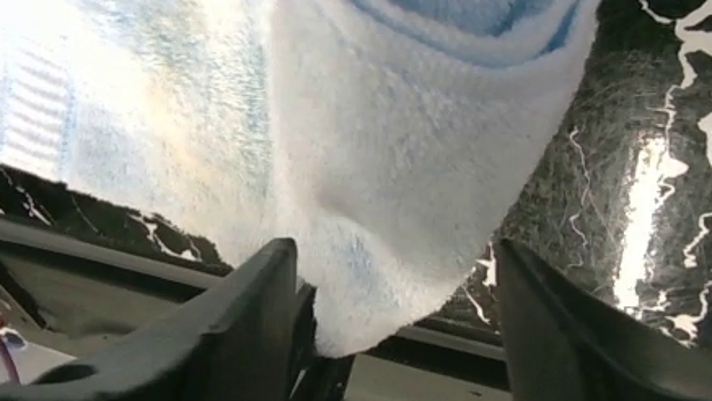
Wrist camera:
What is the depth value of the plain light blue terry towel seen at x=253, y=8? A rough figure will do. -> about 159 millimeters
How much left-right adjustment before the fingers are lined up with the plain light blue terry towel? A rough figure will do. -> left by 35 millimeters
